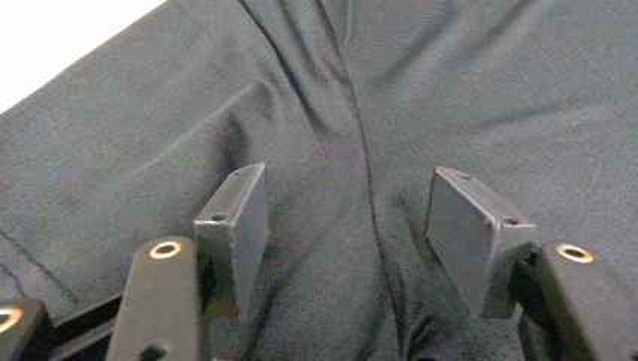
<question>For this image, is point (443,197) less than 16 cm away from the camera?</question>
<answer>Yes.</answer>
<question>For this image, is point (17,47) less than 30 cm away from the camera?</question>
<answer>Yes.</answer>
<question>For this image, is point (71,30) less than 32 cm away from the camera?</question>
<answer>Yes.</answer>
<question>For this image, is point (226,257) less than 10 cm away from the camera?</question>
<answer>Yes.</answer>
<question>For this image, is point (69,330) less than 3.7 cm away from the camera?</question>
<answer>No.</answer>
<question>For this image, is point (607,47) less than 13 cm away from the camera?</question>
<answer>No.</answer>
